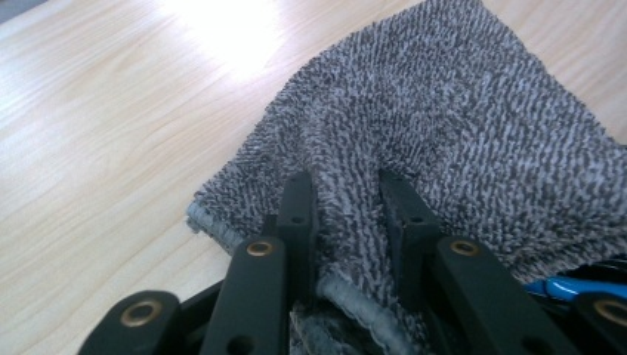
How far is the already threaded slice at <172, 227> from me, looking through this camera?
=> No already threaded slice in view.
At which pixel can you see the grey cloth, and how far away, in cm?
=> <444, 133>, 9.2 centimetres
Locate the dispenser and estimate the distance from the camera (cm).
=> No dispenser visible.
